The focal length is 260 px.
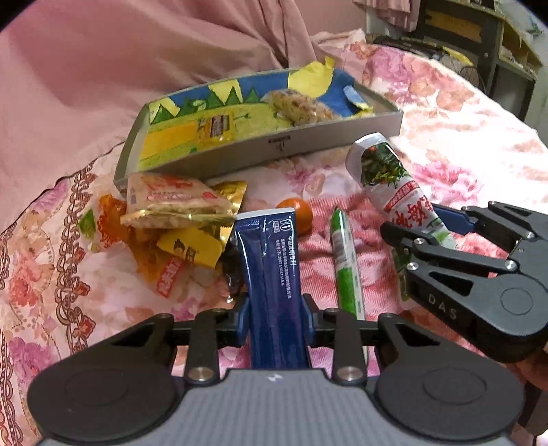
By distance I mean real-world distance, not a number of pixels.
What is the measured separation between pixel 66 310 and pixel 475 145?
1.824 ft

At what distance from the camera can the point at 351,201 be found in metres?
0.233

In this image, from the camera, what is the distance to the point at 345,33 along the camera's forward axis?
466mm

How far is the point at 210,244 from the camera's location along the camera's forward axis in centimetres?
18.4

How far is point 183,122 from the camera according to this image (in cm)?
36.0

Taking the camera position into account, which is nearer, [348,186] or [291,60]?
[348,186]

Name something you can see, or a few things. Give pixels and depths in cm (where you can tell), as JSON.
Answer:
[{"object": "gold-edged cracker pack", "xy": [171, 202], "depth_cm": 17.6}, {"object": "small orange", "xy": [297, 214]}, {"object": "dark blue sachet", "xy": [274, 274], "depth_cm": 14.8}, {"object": "slim green-and-white stick", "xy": [346, 264], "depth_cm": 18.8}]

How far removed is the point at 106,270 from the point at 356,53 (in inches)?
23.17

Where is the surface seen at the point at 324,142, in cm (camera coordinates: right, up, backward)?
(5.5, 10.7, -26.8)

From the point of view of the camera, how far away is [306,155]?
0.896 feet

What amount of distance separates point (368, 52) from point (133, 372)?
0.624 metres

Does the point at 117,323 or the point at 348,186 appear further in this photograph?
the point at 348,186

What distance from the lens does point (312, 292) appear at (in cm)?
18.8

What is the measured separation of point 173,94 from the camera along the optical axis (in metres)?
0.380

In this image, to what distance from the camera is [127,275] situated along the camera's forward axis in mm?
202

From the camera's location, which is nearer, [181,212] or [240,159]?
[181,212]

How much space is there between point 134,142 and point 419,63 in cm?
51.6

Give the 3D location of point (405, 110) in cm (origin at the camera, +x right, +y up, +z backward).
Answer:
(20.6, 20.5, -33.1)
